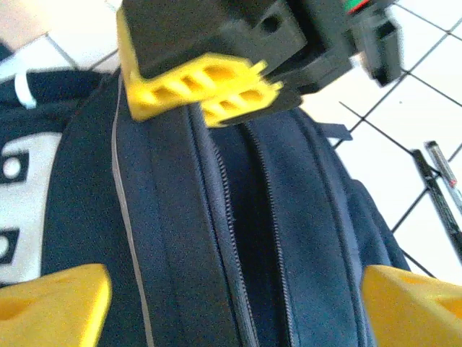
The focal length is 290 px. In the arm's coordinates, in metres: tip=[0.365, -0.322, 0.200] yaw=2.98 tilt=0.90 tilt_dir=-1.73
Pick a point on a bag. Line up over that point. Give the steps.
Bag: pixel (228, 233)
Going straight down, the gripper lands at: (233, 280)
Offset right in the image ≈ -0.002 m
Offset up in the image ≈ 0.016 m
Image right, in the arm's axes = (cos(yaw), sin(yaw)) = (cos(2.98), sin(2.98)) = (-0.987, 0.161)
Image up, in the arm's axes = (-sin(yaw), cos(yaw)) = (-0.161, -0.987)
Move = offset right * image right + offset up * image up = -0.002 * (-0.987, 0.161) + 0.016 * (-0.161, -0.987) = (-0.001, -0.016) m
Target = tip + move = (0.365, -0.322) + (-0.001, -0.016) = (0.364, -0.338) m
Distance to move = sqrt((-0.001)^2 + (-0.016)^2) = 0.016 m
Lined up before the move (within 0.02 m)? 0.016 < 0.02, so yes
